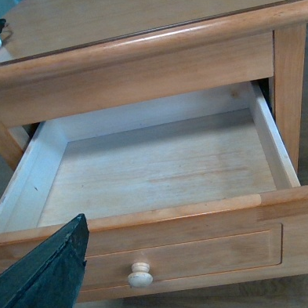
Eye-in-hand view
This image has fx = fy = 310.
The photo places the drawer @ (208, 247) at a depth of 302 millimeters.
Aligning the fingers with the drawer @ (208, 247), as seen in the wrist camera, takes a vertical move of 162 millimeters down.
